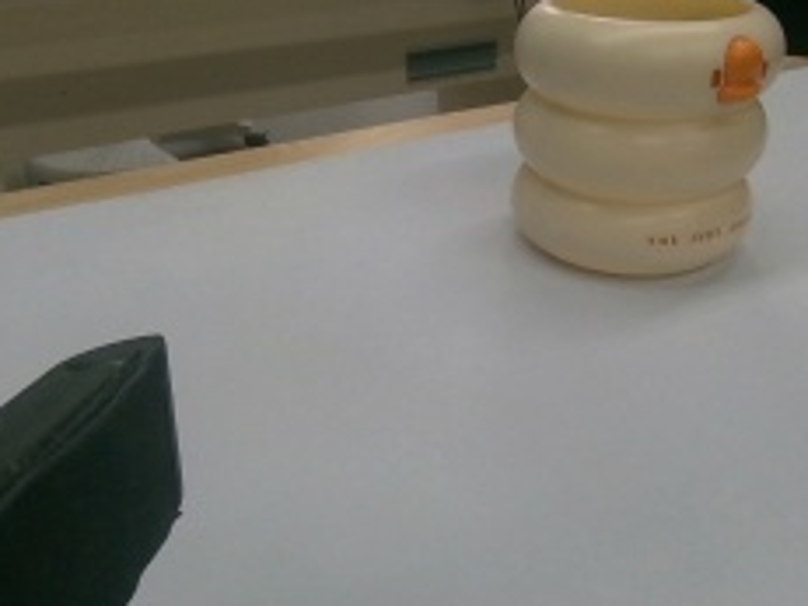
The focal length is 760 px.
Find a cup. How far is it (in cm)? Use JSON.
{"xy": [648, 127], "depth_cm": 27.7}
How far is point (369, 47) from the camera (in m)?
1.511
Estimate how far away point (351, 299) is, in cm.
30.4
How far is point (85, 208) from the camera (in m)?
0.383
